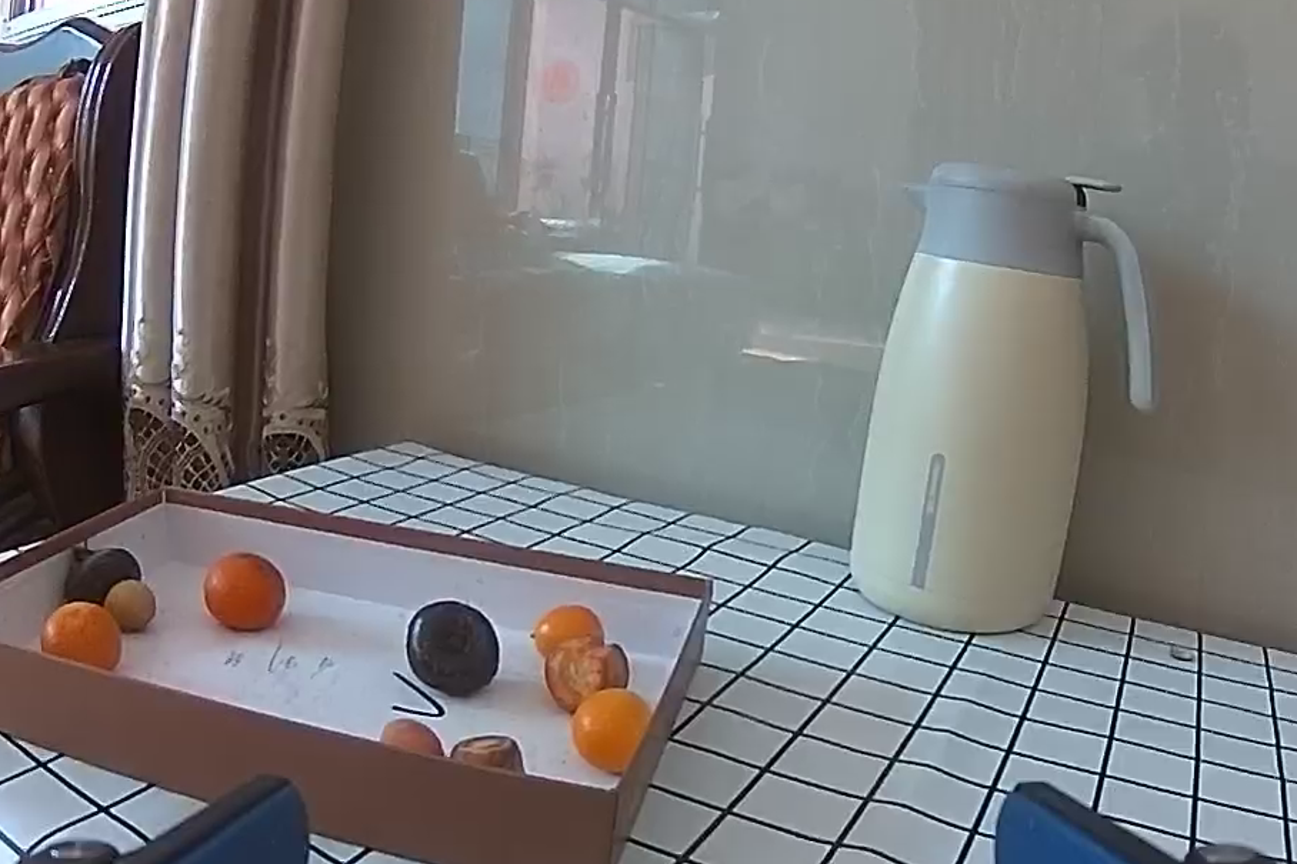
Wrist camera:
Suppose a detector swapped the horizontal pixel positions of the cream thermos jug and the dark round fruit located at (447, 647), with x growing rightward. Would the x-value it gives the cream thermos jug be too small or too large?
too small
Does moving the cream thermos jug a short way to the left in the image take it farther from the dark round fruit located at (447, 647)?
no
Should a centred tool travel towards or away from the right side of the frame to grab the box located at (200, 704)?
away from
